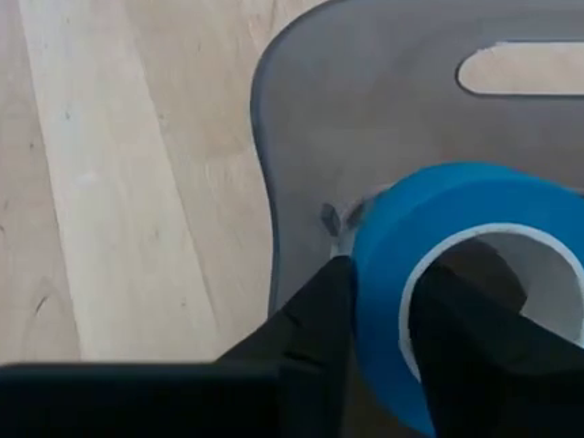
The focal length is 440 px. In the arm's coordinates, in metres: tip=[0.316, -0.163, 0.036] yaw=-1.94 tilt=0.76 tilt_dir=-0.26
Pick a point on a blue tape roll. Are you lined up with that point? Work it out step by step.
Blue tape roll: pixel (496, 221)
Where the gripper would land, going straight down: (377, 269)
Gap right in the picture ≈ 0.026 m
Gap up in the picture ≈ 0.006 m
Picture right, in the arm's axes = (cos(yaw), sin(yaw)) = (cos(-1.94), sin(-1.94)) = (-0.361, -0.933)
Picture up, in the arm's axes = (-sin(yaw), cos(yaw)) = (0.933, -0.361)
Move = gap right × picture right + gap up × picture up = 0.026 × (-0.361, -0.933) + 0.006 × (0.933, -0.361) = (-0.004, -0.026) m
New position = tip + move = (0.316, -0.163) + (-0.004, -0.026) = (0.312, -0.189) m
Distance to move = √((-0.004)² + (-0.026)²) = 0.026 m
Lined up (within 0.02 m)? 0.026 ≥ 0.02, so no
